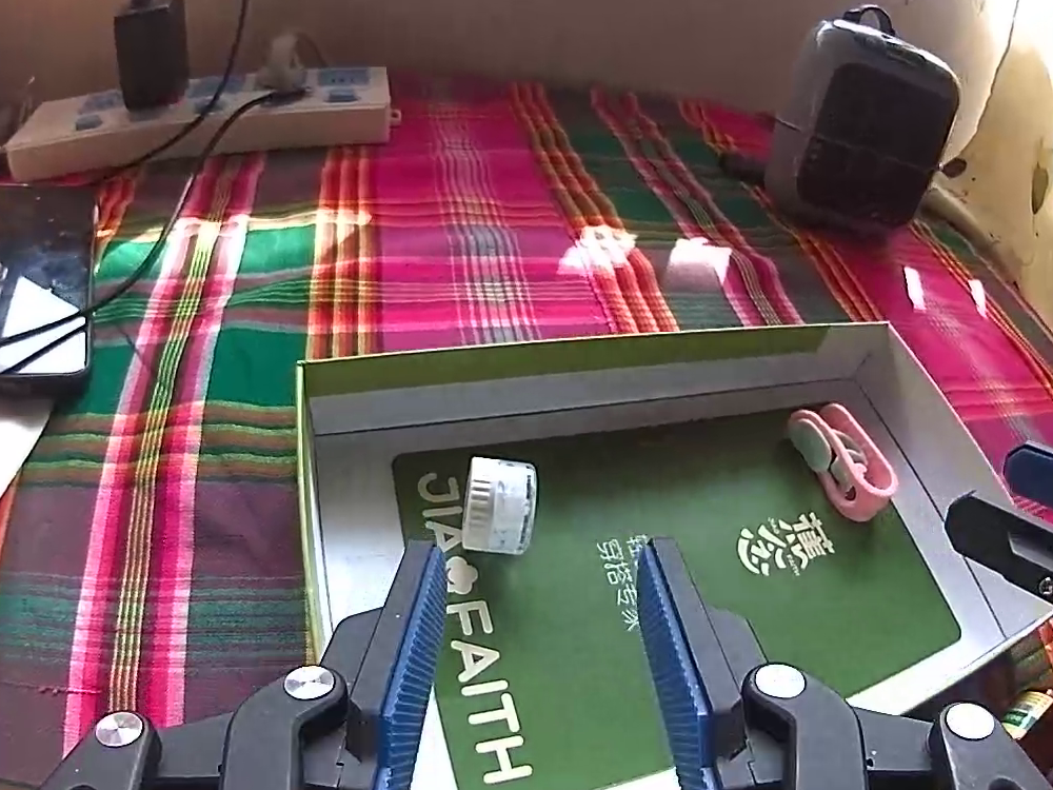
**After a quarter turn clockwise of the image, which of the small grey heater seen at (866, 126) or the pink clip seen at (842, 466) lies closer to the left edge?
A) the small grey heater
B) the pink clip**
B

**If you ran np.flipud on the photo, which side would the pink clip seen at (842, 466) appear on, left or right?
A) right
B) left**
A

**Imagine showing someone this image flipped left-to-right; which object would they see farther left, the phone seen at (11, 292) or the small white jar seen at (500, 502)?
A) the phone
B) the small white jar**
B

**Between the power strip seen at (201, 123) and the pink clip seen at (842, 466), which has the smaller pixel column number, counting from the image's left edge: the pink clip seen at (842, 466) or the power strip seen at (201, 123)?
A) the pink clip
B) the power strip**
B

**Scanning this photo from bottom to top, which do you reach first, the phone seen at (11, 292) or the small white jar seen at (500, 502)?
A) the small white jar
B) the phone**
A

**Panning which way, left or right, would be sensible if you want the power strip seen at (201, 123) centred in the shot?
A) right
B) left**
B

